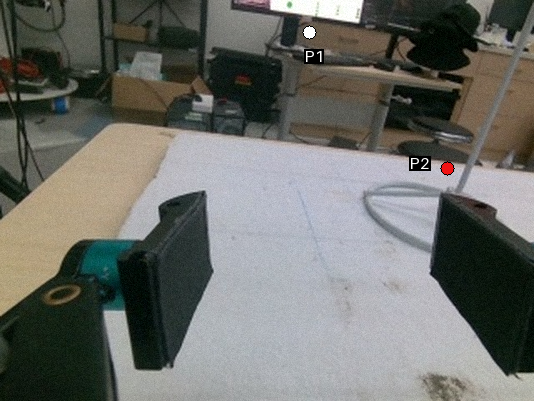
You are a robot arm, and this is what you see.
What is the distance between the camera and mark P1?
244.2 centimetres
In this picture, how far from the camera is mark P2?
47.4 centimetres
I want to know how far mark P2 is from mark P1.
225.3 centimetres
